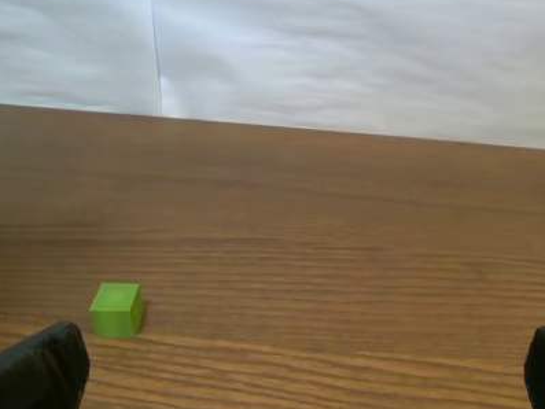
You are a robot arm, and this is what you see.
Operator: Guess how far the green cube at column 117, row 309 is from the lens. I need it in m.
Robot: 0.306 m
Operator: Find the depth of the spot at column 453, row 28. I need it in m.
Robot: 0.543 m
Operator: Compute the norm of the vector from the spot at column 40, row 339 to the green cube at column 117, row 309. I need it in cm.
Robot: 22.8 cm
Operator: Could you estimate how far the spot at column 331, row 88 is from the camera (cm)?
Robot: 60.4 cm
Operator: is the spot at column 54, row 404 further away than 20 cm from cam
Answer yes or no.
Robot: no
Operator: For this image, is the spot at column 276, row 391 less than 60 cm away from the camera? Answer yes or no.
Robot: yes
